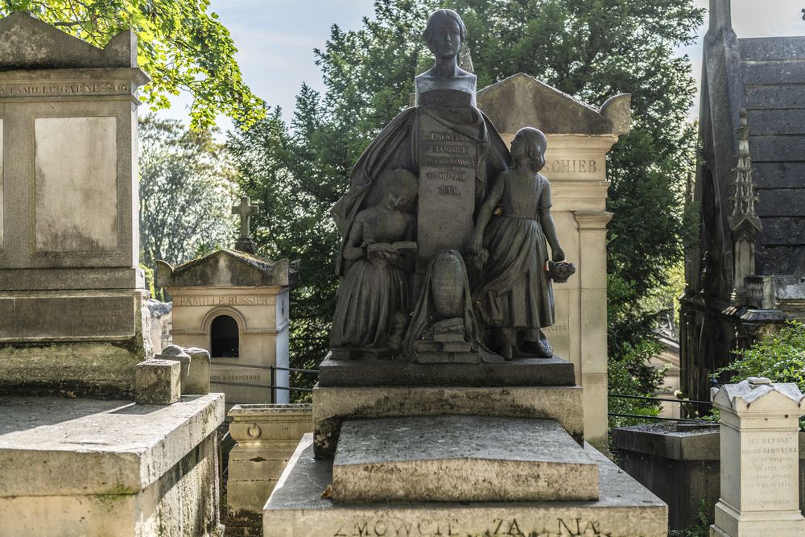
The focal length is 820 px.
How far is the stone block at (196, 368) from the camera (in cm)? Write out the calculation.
Opposite edges: (198, 347), (196, 394)
Physical size ≈ 37.5 cm
Size in pixels = sqrt((198 - 196)^2 + (394 - 347)^2) = 47 px
Distance from the camera = focal length * physical size / size in pixels = 820 * 37.5 / 47 = 654.3 cm
